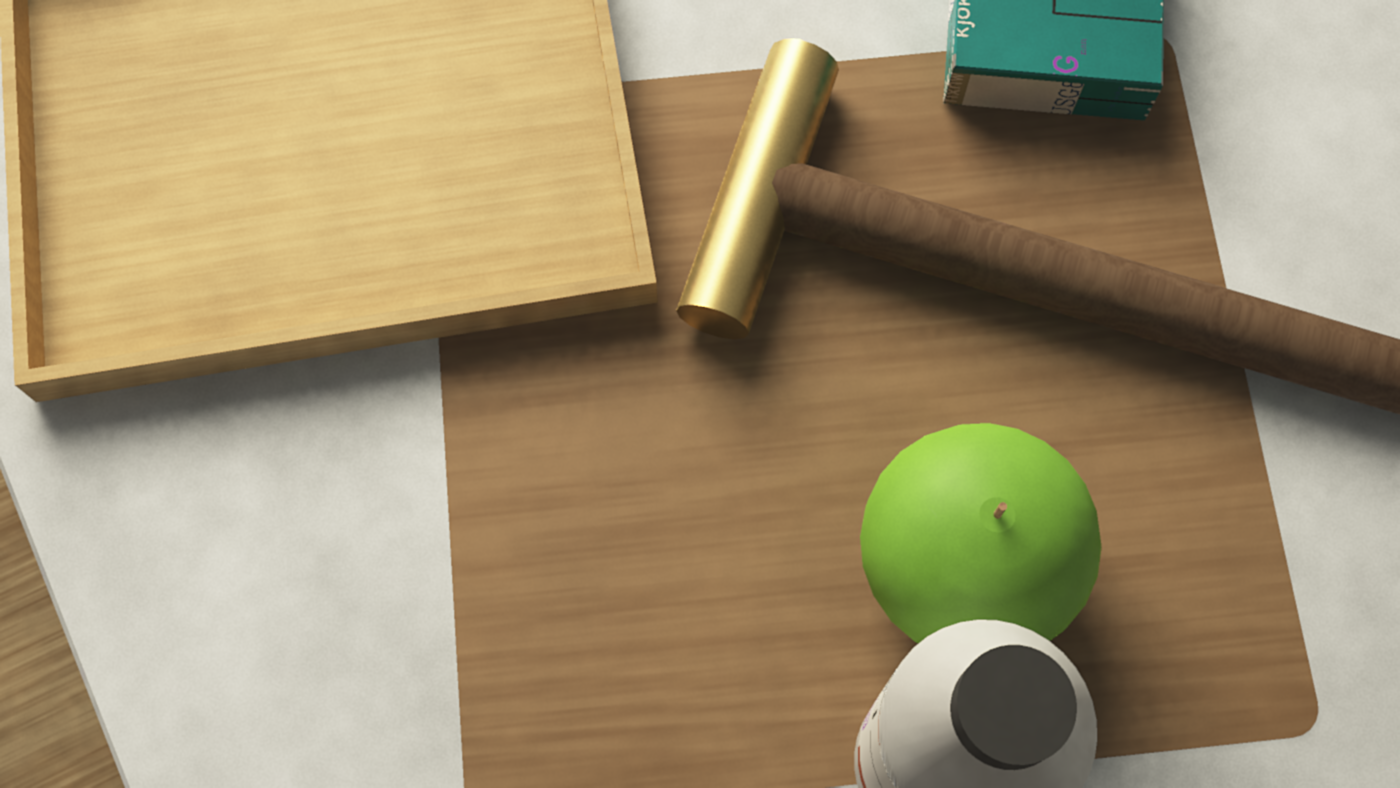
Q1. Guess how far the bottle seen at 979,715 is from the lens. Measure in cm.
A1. ~41.5 cm

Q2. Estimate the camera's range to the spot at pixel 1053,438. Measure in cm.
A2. ~58.4 cm

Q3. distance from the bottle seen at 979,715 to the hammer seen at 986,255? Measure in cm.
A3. ~21.2 cm

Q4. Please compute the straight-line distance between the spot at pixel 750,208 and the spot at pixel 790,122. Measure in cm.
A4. ~3.7 cm

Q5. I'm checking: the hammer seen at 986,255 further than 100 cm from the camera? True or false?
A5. false

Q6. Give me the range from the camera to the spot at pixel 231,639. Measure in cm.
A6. ~56.4 cm

